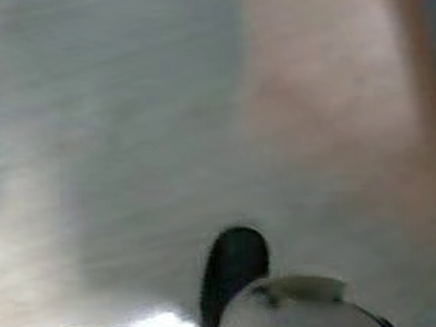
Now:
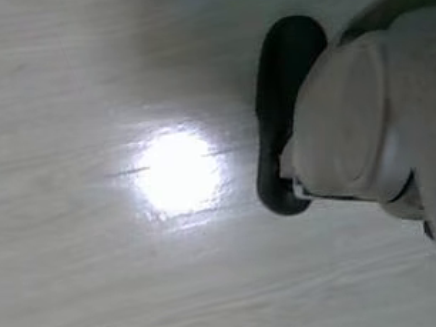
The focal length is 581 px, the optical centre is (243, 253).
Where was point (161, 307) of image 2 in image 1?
out of view
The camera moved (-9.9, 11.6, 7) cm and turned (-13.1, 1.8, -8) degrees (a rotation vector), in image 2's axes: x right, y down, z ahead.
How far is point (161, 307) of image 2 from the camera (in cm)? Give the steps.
Same point in image 1: out of view, so can't triangulate
Estimated depth ≈ 64.9 cm
